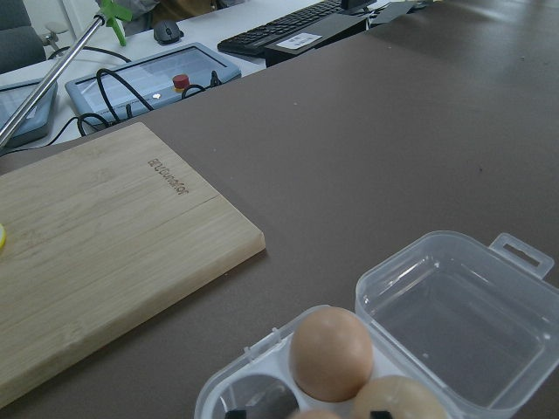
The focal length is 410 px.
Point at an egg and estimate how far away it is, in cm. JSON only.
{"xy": [330, 349], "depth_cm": 19.3}
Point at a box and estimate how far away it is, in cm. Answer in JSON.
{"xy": [458, 313], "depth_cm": 26.2}
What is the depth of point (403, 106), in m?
0.475
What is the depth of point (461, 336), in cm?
24.9
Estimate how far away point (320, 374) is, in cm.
19.4
